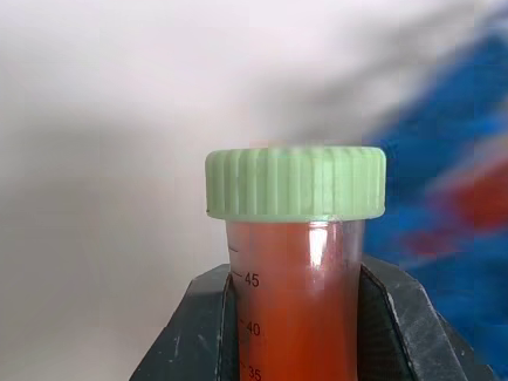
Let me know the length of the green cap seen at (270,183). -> 3.2 cm.
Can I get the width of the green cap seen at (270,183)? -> 1.2 cm.
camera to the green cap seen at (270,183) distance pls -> 7.5 cm.
